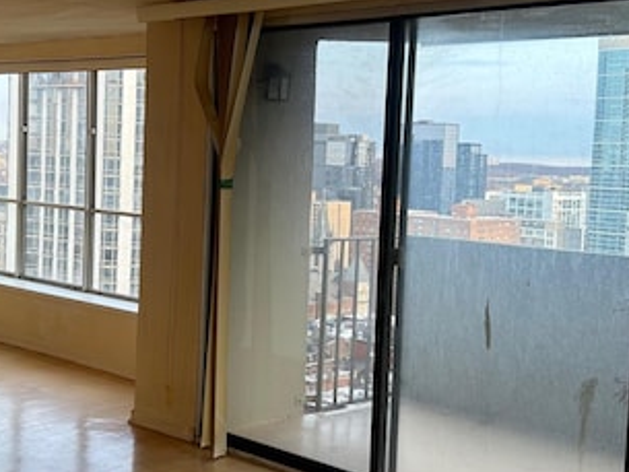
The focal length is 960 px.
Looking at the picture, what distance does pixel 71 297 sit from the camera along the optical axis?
6.90m

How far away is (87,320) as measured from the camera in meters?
6.73

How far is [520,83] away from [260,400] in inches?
85.1

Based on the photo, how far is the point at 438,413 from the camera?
4.26m

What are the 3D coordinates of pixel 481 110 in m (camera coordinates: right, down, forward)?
(0.70, -0.53, 4.07)

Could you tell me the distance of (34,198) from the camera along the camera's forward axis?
748cm

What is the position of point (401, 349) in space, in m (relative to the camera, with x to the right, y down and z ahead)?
(0.39, 0.51, 4.37)

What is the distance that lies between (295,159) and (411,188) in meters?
0.78

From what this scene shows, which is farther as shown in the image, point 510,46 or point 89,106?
point 89,106

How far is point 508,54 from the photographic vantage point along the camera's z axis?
157 inches

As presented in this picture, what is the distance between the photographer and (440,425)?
4.26 meters

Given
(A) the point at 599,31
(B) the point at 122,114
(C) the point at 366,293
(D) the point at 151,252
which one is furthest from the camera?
(B) the point at 122,114

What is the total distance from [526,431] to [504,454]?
0.16 metres

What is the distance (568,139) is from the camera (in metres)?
3.82

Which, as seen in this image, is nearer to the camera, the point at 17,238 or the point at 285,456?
the point at 285,456

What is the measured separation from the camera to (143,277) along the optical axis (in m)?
5.48

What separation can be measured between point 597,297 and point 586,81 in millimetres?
842

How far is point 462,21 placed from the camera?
412 cm

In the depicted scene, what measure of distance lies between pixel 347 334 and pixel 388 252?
1.60ft

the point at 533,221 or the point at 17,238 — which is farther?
the point at 17,238

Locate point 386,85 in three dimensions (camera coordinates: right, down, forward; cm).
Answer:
(33, -69, 438)

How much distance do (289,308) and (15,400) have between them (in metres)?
2.04

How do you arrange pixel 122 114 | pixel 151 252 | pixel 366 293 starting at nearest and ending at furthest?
pixel 366 293, pixel 151 252, pixel 122 114
